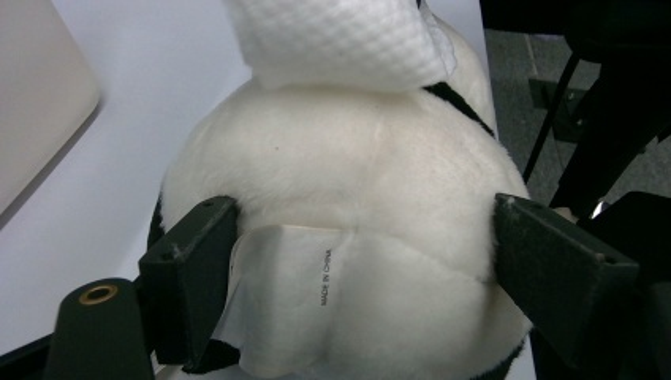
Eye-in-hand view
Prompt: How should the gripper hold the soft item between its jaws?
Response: It should grip both sides gently, without squeezing excessively.

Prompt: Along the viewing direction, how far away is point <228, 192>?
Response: 9.4 cm

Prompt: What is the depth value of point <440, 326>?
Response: 8.3 cm

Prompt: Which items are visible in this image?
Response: A black and white plush toy, a textured white sheet, a white surface and dark gripper jaws.

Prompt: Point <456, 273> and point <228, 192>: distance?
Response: 6.3 cm

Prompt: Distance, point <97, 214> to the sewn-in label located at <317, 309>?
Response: 20.6 cm

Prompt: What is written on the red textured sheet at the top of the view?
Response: The textured sheet is white, not red, and no writing is visible on it.

